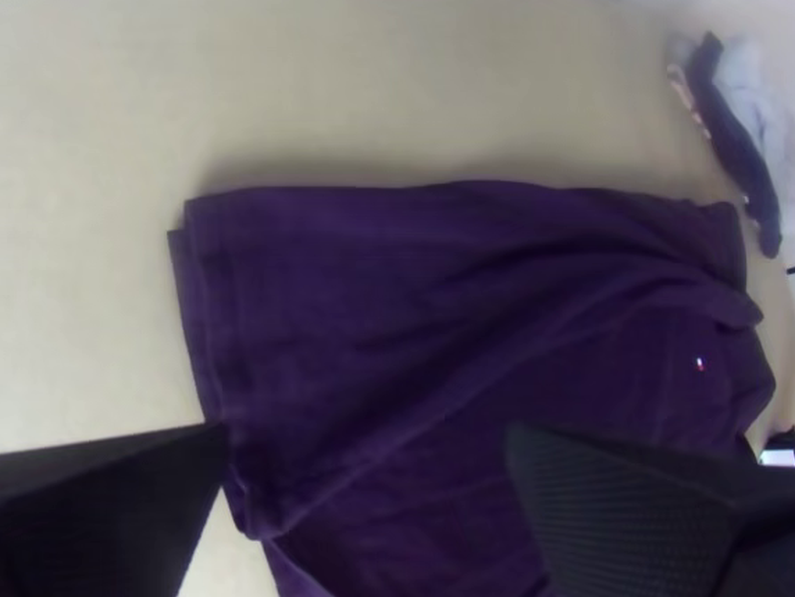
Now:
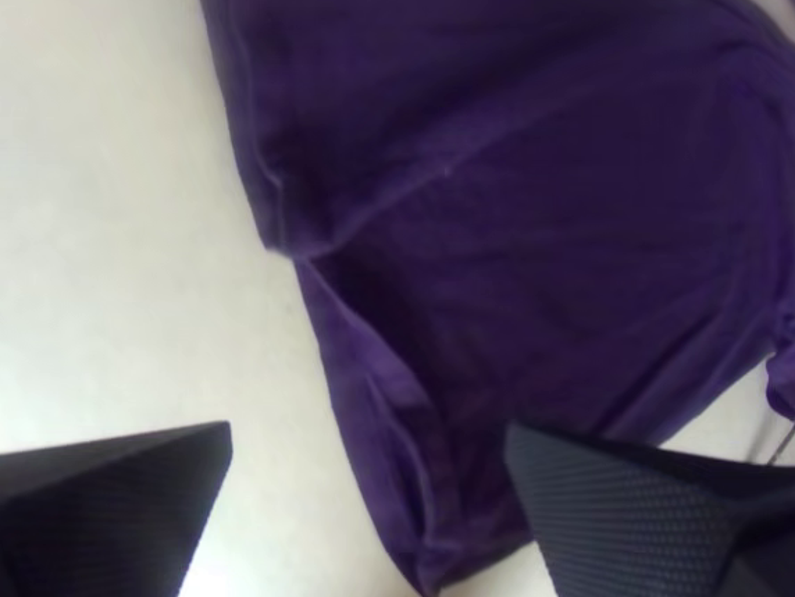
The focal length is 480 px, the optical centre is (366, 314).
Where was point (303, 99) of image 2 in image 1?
[262, 421]
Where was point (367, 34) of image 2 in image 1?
[310, 360]
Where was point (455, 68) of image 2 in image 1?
[377, 381]
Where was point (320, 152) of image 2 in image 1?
[274, 462]
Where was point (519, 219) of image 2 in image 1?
[428, 484]
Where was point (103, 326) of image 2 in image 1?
hidden
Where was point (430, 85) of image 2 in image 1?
[356, 400]
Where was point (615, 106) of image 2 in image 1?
[519, 373]
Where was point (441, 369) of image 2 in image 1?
[365, 595]
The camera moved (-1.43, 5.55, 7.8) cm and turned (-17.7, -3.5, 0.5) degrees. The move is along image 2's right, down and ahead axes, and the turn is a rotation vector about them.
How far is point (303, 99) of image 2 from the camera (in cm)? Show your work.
Match in image 1: (262, 421)
Lens distortion: too large to triangulate
Depth by eye: about 15.4 cm
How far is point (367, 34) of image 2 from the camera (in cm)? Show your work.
Match in image 1: (310, 360)
Lens distortion: too large to triangulate
Depth by eye: about 16.1 cm
